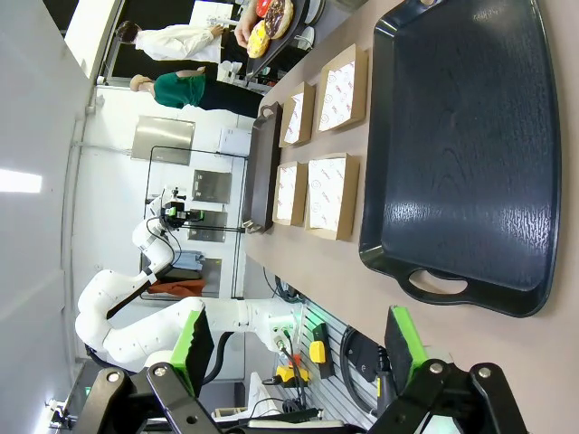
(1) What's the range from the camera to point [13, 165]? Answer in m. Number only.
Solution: 1.819
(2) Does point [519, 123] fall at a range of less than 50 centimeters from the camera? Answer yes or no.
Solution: yes
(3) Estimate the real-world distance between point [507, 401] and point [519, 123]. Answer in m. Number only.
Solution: 0.276
